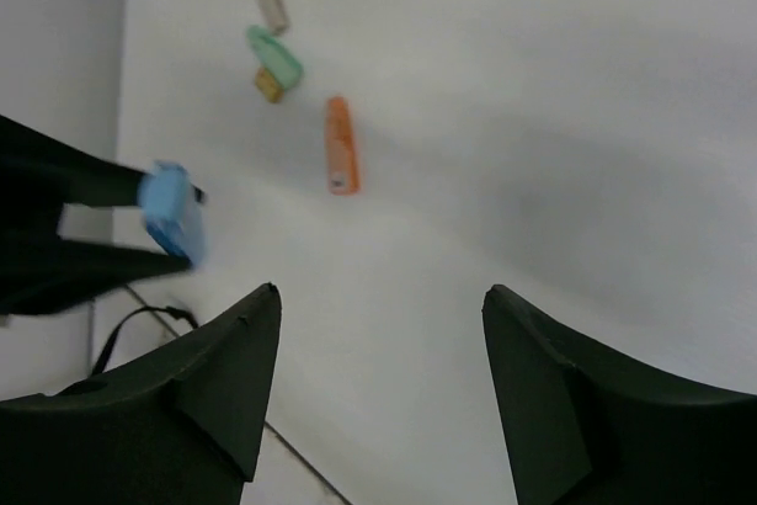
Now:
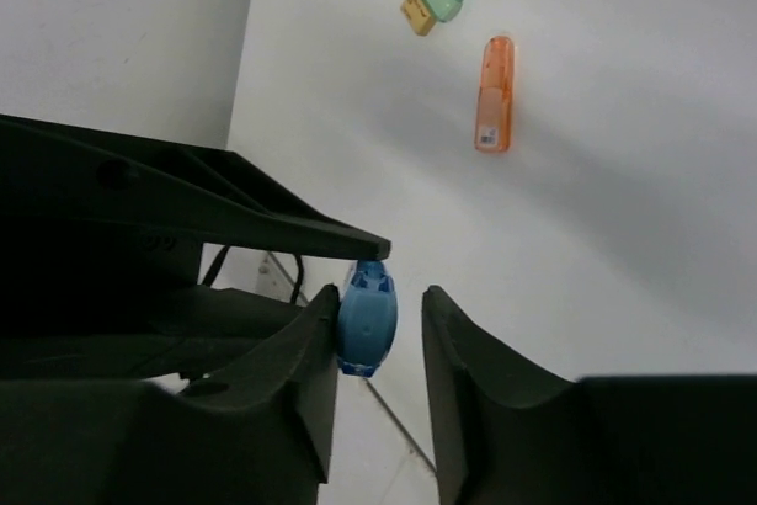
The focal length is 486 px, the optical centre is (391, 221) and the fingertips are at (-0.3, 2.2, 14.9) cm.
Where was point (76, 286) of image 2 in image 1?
out of view
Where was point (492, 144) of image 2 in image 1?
[344, 187]
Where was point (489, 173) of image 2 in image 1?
[346, 211]
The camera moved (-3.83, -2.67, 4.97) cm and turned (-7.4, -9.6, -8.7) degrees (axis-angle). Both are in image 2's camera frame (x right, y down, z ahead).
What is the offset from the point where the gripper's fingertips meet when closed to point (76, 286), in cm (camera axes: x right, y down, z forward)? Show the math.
Match in image 1: out of view, so can't triangulate
Depth ≈ 14.6 cm
Right of the camera = (x − centre x) × depth / focal length = (76 − 391) × 14.6 / 486 = -9.5 cm
Down from the camera = (y − centre y) × depth / focal length = (286 − 221) × 14.6 / 486 = 2.0 cm
From the fingertips = (right, down, depth) − fingertips = (-9.5, 2.0, 14.6) − (-0.3, 2.2, 14.9) = (-9.2, -0.2, -0.3) cm
Is that point where the fingertips would close? no
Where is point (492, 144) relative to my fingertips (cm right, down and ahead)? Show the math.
Match in image 1: (344, 187)
Lens distortion: small
With the camera's turn undone = (344, 187) rotated by (7.4, 9.6, 8.7) degrees = (436, 123)
Disparity in x = 436 − 492 = -56 px
Pixels from centre = 436 − 391 = 45 px
Depth = (focal length × move right − pixels from centre × move ahead) / disparity = (486 × (-3.83) − 45 × 4.97) / (-56) = (-1861.38 − 223.65) / (-56) = -2085.03 / (-56) = 37.2 cm
Right of the camera = (x − centre x) × depth / focal length = (492 − 391) × 37.2 / 486 = 7.7 cm
Down from the camera = (y − centre y) × depth / focal length = (144 − 221) × 37.2 / 486 = -5.9 cm
From the fingertips = (right, down, depth) − fingertips = (7.7, -5.9, 37.2) − (-0.3, 2.2, 14.9) = (8.0, -8.1, 22.3) cm
Is that point where the fingertips would close? no
